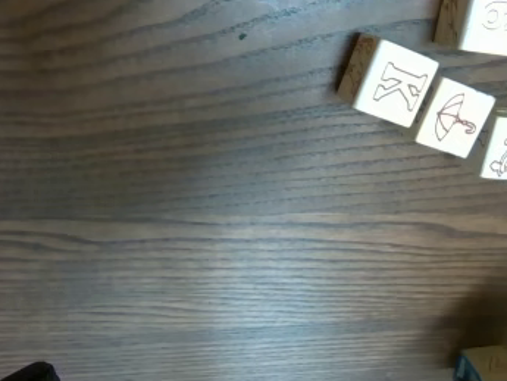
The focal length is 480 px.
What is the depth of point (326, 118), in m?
0.233
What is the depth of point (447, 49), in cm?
23.0
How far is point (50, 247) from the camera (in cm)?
23.4
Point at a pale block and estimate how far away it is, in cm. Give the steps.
Pixel: (385, 83)
Opposite edges: (373, 114), (400, 46)
Size in the image = √((400 − 373)² + (114 − 46)²) = 73 px
Real size ≈ 2.9 cm
Distance from the camera = focal length × real size ÷ size in the image = 480 × 2.9 ÷ 73 = 19.1 cm
